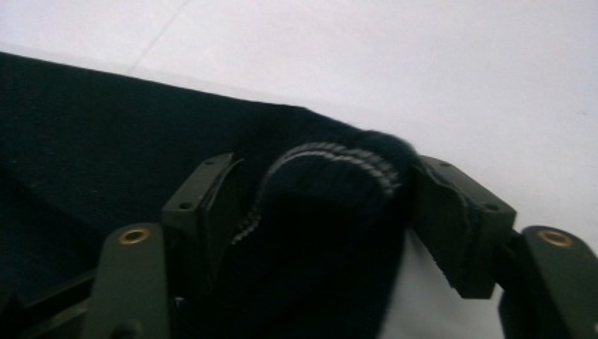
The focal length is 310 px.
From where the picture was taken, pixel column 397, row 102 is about 6.3 in away.
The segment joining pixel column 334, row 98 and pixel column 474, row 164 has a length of 3.0 in.
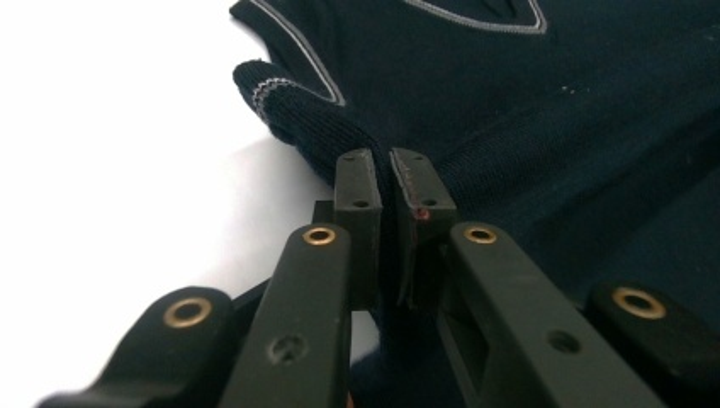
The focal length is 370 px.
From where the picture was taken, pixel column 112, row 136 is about 7.7 in away.
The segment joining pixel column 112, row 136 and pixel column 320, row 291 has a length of 7.4 in.
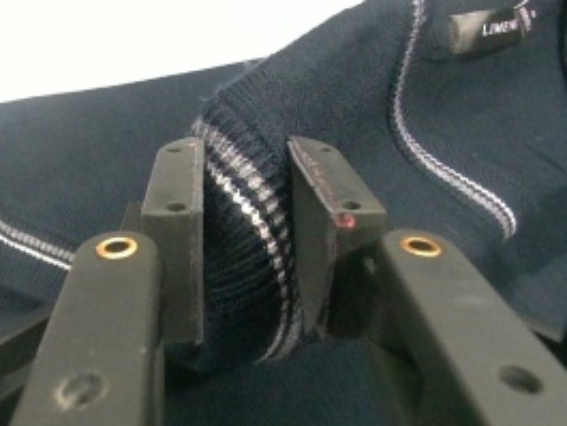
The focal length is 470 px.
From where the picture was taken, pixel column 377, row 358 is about 3.2 in away.
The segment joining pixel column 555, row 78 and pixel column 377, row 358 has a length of 7.9 in.
